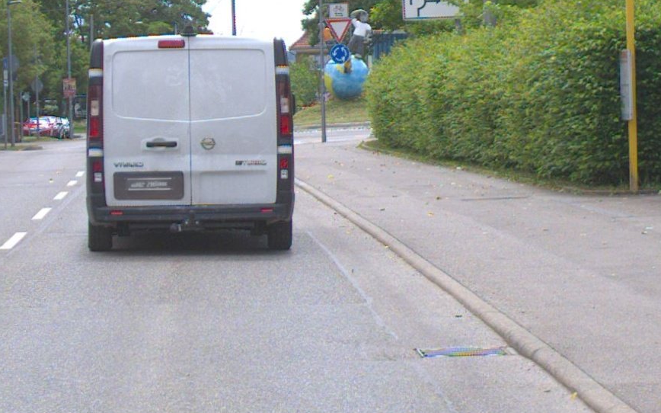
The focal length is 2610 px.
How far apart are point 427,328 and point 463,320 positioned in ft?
1.51

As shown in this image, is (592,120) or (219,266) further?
(592,120)

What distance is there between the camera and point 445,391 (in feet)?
43.3

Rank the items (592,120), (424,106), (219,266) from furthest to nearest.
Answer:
(424,106), (592,120), (219,266)

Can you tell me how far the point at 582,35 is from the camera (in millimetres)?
33551

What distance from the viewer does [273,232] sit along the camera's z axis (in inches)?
880

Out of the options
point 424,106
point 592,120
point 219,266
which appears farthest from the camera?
point 424,106

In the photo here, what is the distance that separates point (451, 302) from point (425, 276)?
2.42 meters

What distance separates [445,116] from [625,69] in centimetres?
1882

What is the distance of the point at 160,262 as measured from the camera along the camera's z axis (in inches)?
868

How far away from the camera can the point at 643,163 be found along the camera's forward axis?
3161 cm

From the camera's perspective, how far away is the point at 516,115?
1618 inches

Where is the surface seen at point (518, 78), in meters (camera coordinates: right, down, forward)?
(2.84, -1.91, 39.50)

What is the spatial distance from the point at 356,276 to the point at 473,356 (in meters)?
5.53

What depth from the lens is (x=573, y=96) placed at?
33158 mm

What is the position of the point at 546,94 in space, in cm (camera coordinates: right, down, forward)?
(285, -147, 3448)

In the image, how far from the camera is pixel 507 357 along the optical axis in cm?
1489

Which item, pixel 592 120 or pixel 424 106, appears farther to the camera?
pixel 424 106

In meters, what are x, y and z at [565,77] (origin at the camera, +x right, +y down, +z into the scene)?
(3.03, -1.65, 33.68)

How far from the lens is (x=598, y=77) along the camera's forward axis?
32221 mm

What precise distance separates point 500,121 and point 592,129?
9977 millimetres

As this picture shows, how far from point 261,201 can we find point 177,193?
729 millimetres
